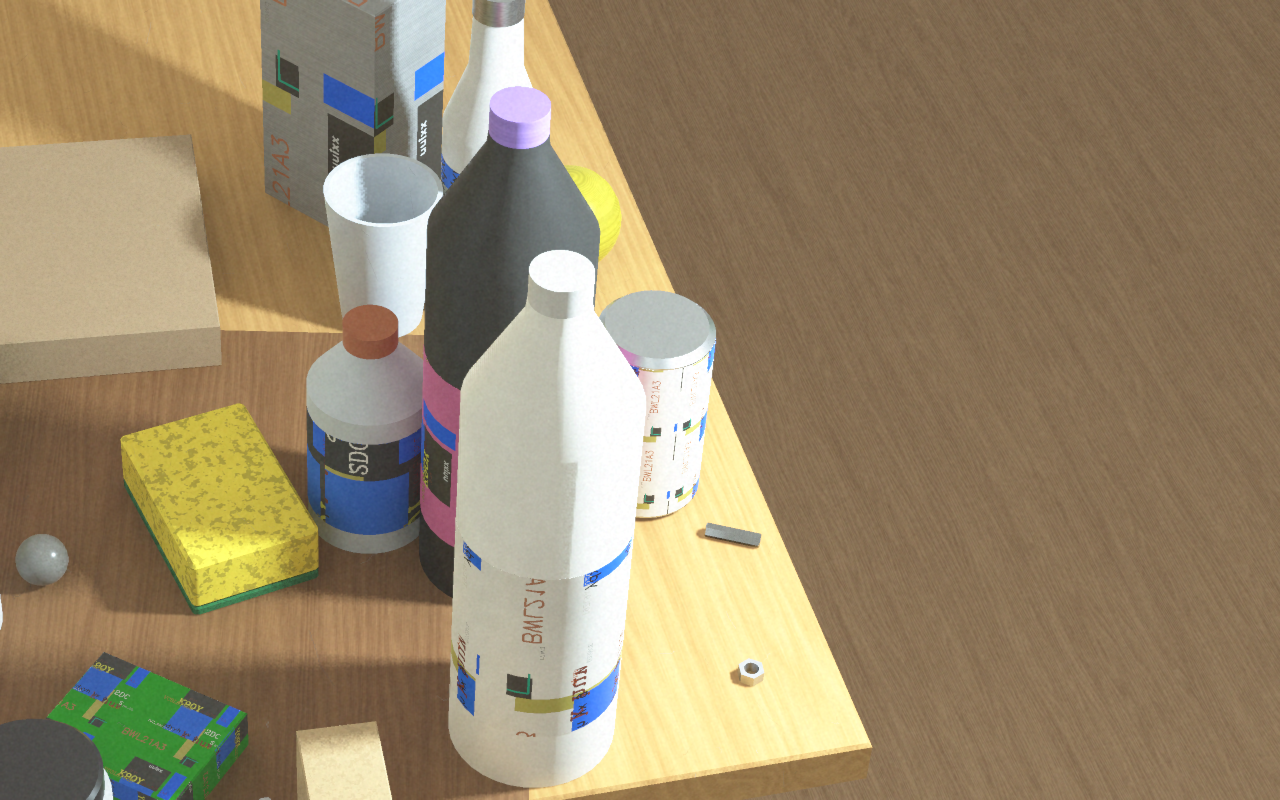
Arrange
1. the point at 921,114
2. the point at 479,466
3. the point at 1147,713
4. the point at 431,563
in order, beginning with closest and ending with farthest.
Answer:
the point at 479,466
the point at 431,563
the point at 1147,713
the point at 921,114

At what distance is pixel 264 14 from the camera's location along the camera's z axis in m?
1.675

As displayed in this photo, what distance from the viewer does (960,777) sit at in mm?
2488

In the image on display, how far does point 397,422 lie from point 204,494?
120mm

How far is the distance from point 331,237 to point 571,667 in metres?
0.386

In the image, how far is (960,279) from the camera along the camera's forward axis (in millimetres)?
3018

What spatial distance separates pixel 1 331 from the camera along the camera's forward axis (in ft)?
5.265

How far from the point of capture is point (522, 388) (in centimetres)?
125.9

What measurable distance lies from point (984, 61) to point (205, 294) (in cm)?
185.4

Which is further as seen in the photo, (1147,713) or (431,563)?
(1147,713)

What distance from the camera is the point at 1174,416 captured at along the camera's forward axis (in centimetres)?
287.5

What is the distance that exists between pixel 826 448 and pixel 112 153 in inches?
47.37

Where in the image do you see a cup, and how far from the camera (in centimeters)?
[381,232], 160.3 centimeters

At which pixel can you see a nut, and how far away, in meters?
[753, 668], 1.490 meters

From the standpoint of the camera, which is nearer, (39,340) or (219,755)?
(219,755)

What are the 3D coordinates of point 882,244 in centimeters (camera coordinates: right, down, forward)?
(27.0, -17.3, 305.4)

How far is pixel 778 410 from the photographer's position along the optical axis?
283.8 cm

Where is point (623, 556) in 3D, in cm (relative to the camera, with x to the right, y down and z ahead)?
(-0.8, 7.6, 134.0)

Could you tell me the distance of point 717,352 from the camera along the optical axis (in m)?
2.899
